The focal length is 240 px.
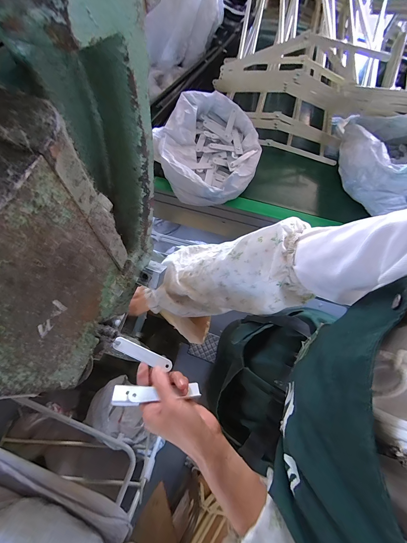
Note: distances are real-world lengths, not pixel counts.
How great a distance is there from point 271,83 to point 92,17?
0.853 metres

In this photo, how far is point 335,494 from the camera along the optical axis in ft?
0.545

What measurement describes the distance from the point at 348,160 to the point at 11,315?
825 mm

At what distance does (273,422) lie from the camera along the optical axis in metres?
0.364

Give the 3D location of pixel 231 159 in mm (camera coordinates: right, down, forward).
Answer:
(81, -318, 685)

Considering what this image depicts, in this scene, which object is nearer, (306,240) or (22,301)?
(22,301)

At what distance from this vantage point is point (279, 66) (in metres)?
0.708

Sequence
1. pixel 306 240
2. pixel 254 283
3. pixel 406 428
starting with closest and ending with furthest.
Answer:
pixel 406 428 < pixel 306 240 < pixel 254 283

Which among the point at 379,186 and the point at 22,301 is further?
the point at 379,186

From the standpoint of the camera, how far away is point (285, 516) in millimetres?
227

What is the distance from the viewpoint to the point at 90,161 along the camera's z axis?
0.513ft

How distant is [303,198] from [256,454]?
0.971m

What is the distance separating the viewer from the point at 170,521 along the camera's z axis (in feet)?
2.435

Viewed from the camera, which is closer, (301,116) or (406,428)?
(406,428)

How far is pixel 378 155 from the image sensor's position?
1.945 ft

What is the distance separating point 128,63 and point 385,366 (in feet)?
0.797

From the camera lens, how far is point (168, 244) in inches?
57.26

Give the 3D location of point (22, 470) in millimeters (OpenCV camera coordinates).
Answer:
(-308, 339, 411)

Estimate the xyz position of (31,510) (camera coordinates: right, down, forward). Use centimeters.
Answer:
(-29.8, 41.4, 41.8)

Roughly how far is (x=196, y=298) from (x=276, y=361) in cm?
17.0

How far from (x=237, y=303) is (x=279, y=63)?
28.91 inches

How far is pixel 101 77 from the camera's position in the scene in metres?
0.124

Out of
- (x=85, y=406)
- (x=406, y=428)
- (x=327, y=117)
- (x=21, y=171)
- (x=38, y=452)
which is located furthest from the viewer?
(x=85, y=406)
